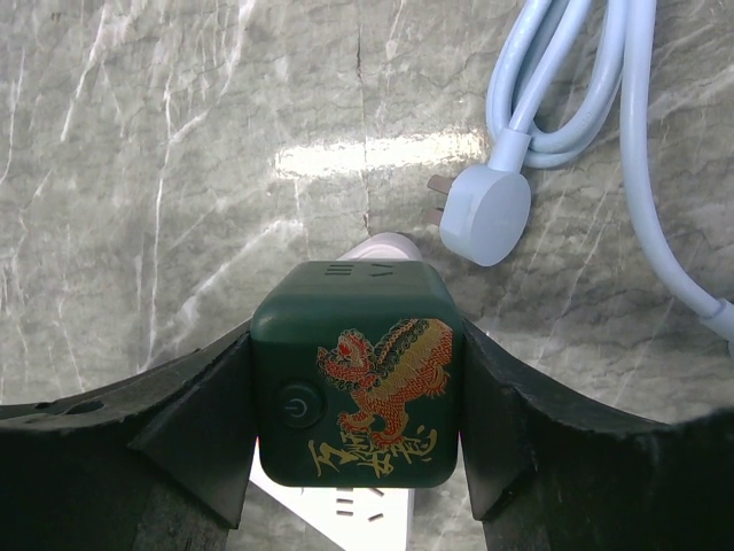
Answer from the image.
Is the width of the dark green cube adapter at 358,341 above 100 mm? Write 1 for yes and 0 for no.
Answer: 0
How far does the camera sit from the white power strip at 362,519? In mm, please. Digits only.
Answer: 188
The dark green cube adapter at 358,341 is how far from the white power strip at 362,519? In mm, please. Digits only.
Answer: 113
